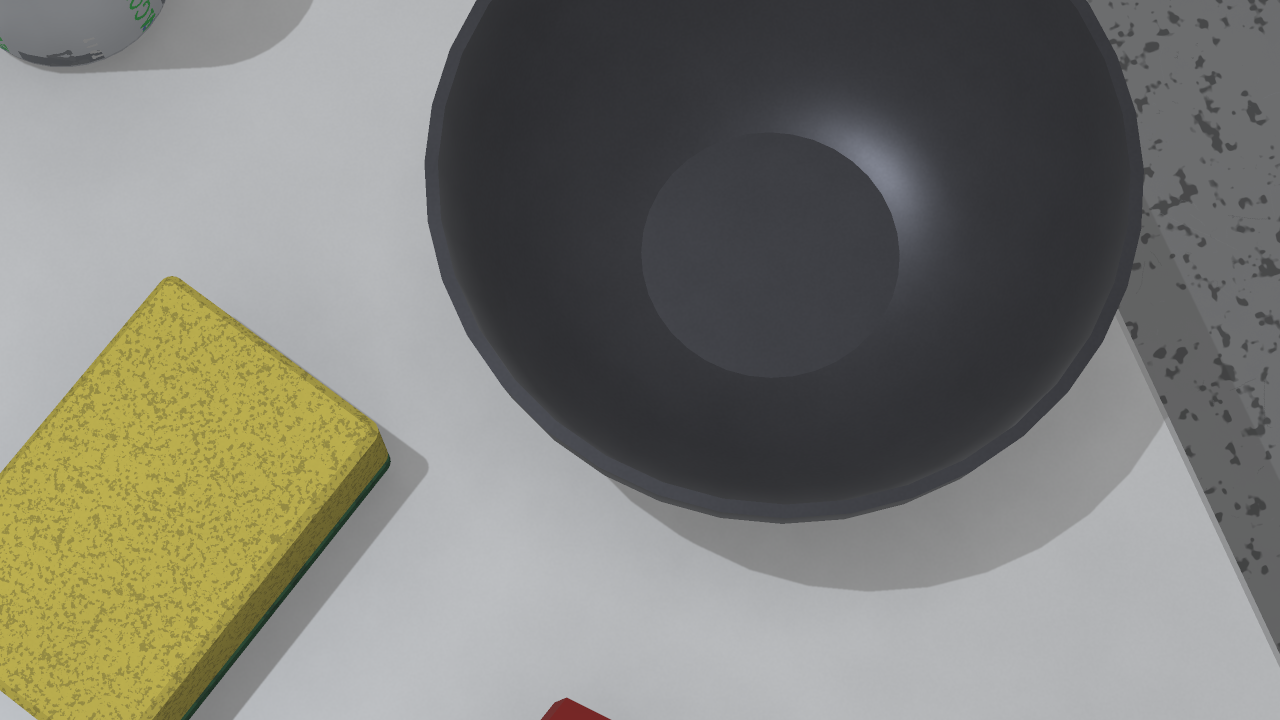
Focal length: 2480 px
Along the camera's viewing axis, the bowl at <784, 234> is 24.1 inches out.
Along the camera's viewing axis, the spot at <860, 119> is 24.3 inches out.
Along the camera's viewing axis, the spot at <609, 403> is 23.0 inches out.
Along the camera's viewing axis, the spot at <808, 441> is 23.2 inches out.
